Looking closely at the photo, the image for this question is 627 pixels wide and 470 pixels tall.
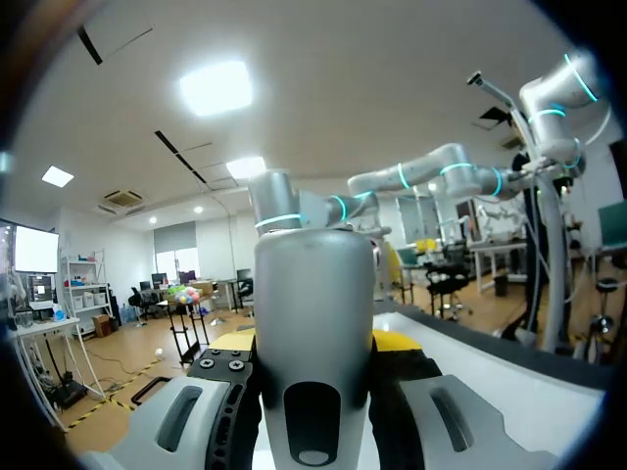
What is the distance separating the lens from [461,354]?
29.0cm

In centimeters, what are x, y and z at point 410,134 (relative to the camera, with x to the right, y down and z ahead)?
(145.3, -169.5, 272.0)

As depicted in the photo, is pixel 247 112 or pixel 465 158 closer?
pixel 465 158

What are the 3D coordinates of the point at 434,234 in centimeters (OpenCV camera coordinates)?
(291.6, -19.4, 465.3)

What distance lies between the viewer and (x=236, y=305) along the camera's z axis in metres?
4.532

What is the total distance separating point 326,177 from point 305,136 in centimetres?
163.2

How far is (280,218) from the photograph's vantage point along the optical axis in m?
0.404

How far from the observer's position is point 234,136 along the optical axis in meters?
2.249

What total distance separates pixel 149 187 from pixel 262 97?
8.707 feet

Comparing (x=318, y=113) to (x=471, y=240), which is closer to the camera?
(x=318, y=113)

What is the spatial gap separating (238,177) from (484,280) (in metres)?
5.063

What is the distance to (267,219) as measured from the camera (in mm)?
406

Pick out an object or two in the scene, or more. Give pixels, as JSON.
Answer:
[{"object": "probe", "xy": [313, 284]}]

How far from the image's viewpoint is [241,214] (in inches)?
187.59

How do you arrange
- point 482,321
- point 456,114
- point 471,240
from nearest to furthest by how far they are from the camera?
point 482,321 → point 456,114 → point 471,240

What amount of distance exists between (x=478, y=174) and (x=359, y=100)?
1991 millimetres

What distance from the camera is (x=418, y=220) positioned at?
479.0 cm

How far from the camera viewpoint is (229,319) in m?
3.755
